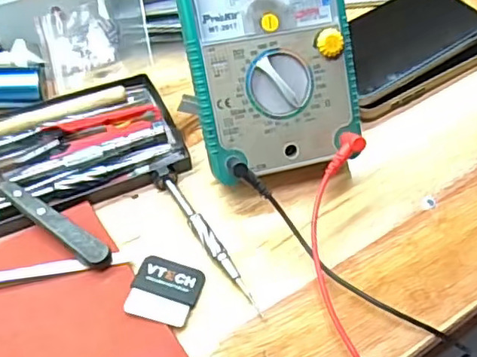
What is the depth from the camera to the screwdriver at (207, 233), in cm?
37.0
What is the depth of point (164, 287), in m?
0.343
